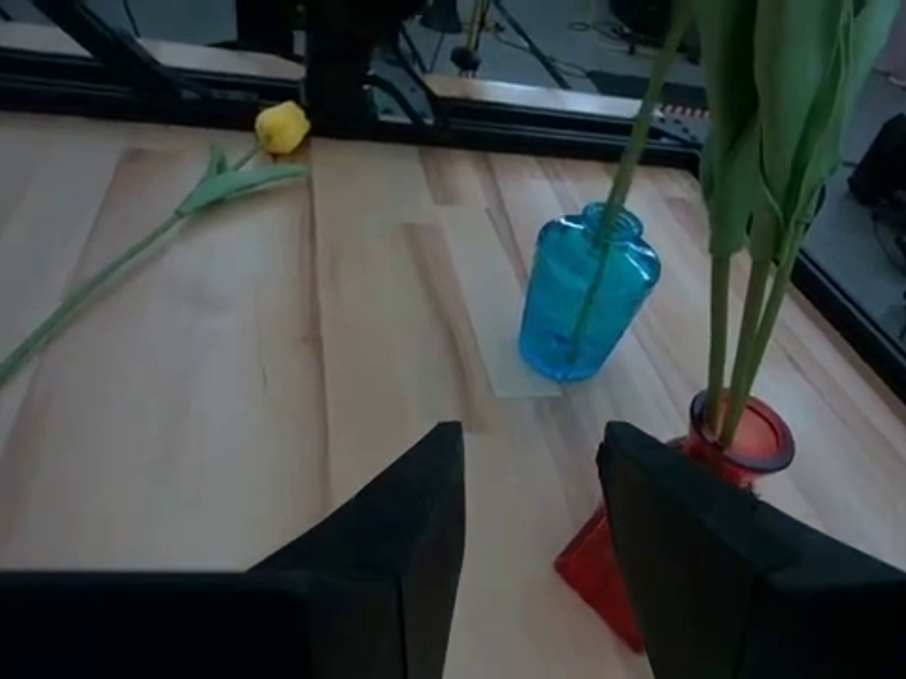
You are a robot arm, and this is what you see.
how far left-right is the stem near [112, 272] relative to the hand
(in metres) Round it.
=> 0.23 m to the left
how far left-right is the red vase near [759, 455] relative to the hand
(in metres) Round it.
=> 0.08 m to the right
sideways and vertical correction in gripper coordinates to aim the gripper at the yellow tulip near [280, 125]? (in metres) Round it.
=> 0.17 m to the left, 0.05 m up
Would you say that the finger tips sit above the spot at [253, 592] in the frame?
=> yes
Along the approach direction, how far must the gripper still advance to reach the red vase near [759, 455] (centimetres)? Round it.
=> 8 cm
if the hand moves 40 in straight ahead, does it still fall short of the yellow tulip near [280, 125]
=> no
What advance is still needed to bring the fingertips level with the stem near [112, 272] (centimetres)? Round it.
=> 25 cm
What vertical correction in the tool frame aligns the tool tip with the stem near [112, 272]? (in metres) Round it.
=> 0.03 m down
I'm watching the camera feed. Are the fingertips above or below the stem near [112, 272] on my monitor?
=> below
